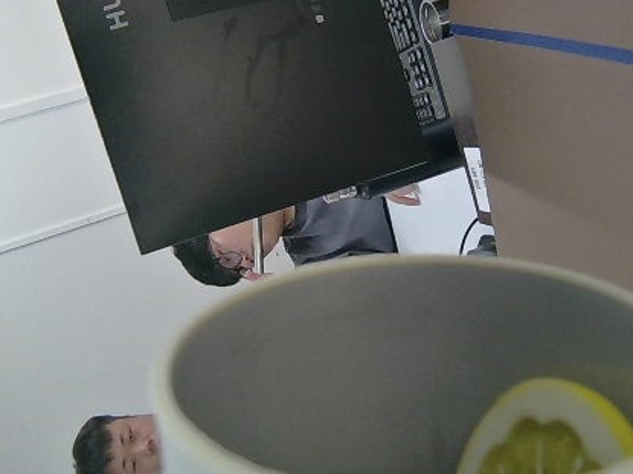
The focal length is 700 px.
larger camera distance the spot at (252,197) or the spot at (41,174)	spot at (41,174)
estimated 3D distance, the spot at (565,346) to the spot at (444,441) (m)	0.033
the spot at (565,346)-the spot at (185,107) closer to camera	spot at (565,346)
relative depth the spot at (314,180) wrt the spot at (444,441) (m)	0.575
